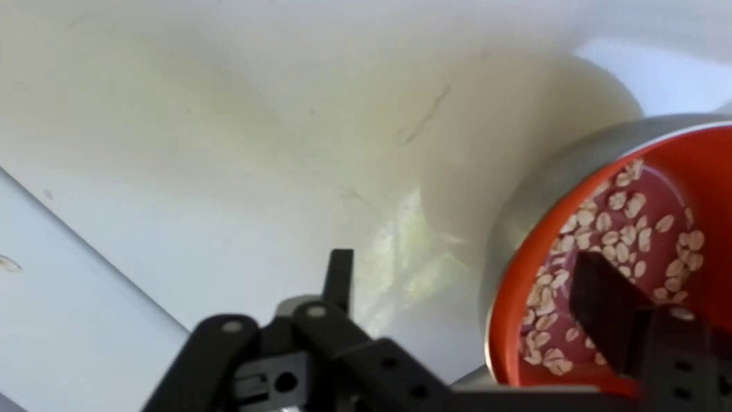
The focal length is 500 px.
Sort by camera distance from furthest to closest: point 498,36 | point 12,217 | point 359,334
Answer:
point 12,217
point 498,36
point 359,334

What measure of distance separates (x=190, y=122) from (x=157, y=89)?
16 mm

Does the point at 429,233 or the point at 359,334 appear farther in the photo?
the point at 429,233

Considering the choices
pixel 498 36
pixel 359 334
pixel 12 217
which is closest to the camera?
pixel 359 334

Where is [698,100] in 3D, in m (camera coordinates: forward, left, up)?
(0.195, -0.128, 0.041)

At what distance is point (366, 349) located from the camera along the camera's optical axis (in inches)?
3.84

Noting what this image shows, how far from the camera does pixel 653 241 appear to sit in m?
0.194

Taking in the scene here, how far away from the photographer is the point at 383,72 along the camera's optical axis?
183mm

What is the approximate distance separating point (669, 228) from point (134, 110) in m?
0.205

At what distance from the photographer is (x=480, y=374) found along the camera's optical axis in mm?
247

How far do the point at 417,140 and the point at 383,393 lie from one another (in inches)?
4.90

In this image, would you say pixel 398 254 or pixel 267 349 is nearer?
pixel 267 349

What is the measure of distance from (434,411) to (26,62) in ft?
0.597

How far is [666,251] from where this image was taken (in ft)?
0.642

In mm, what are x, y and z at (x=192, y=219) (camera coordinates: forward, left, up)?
(204, 70, -6)

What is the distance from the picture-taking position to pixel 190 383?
9.3 centimetres

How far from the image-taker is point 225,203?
0.661 ft

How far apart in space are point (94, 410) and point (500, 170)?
0.219 meters

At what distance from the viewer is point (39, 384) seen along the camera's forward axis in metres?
0.231

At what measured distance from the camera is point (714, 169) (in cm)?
16.9

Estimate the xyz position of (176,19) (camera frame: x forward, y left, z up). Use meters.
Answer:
(0.173, 0.064, 0.063)

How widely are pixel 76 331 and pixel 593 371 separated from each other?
22.1cm

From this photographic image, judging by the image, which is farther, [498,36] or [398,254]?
[398,254]
